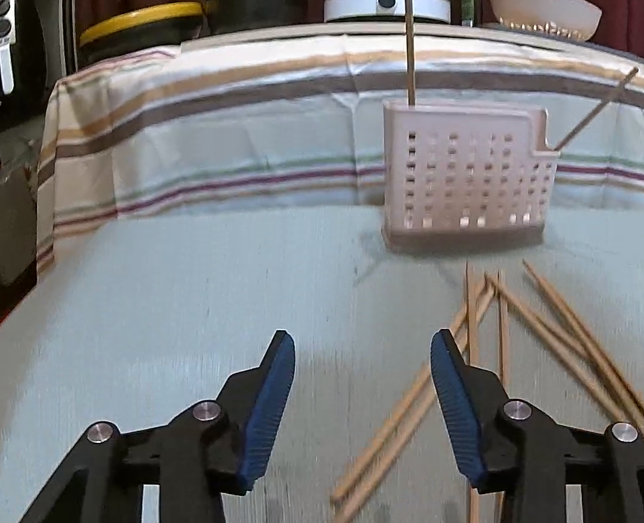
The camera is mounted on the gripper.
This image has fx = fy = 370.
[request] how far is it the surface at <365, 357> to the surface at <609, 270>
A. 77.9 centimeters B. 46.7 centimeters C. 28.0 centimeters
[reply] C
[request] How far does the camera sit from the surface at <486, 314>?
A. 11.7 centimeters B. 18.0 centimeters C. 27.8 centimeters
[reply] C
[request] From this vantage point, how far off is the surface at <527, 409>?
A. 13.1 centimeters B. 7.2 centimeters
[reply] B
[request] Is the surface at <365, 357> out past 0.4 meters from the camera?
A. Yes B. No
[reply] B
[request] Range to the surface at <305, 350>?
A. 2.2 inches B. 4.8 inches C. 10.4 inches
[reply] C
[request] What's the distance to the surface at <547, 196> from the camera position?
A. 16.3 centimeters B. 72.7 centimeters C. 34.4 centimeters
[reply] C
